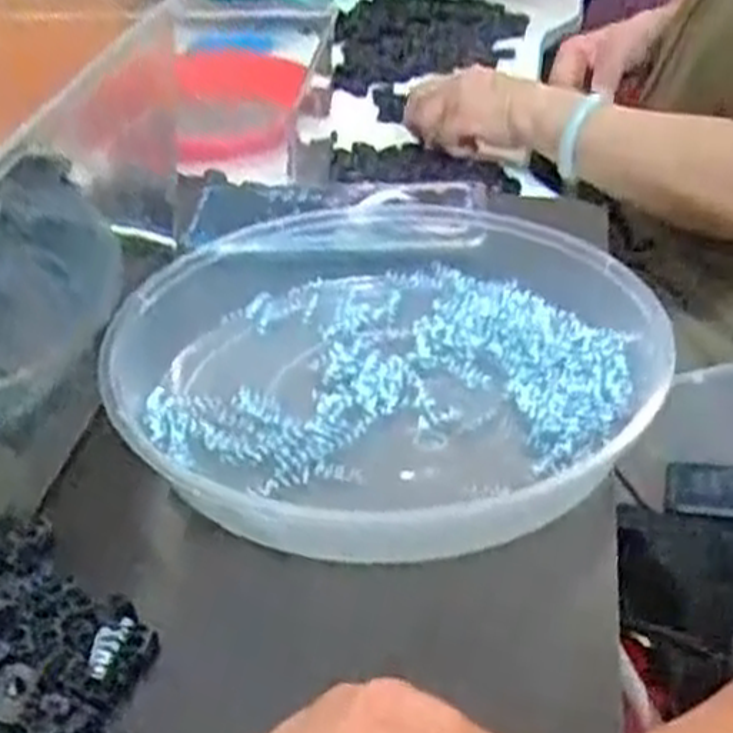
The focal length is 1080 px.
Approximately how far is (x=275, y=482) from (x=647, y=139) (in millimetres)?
490

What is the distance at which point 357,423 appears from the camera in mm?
458

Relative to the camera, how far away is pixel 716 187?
0.77 m

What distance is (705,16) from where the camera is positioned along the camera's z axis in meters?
0.86

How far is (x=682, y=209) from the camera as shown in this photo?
31.86 inches

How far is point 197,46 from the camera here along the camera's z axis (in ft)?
3.70

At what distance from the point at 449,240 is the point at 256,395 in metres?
0.15

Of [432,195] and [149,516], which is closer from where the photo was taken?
[149,516]

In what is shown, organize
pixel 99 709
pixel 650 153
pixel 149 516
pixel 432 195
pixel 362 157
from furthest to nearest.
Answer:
1. pixel 362 157
2. pixel 650 153
3. pixel 432 195
4. pixel 149 516
5. pixel 99 709

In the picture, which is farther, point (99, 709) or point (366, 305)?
point (366, 305)

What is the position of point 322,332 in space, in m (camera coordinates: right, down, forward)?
(-0.021, -0.016, 0.517)

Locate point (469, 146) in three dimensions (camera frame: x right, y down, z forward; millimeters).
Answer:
(86, -183, 904)

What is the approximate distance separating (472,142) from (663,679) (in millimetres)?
514

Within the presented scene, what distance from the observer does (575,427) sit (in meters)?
0.44

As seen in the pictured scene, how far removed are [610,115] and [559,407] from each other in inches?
16.65

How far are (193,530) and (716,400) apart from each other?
442 millimetres

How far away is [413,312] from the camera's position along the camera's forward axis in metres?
0.53

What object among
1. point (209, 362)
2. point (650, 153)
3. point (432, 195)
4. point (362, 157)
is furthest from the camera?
point (362, 157)

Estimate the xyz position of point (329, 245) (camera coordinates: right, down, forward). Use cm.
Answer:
(-2.0, -6.5, 58.1)

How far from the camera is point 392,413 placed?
46.2 cm

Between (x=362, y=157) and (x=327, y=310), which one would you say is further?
(x=362, y=157)

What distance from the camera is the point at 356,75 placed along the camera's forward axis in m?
1.12

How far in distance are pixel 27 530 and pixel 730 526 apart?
0.45 m
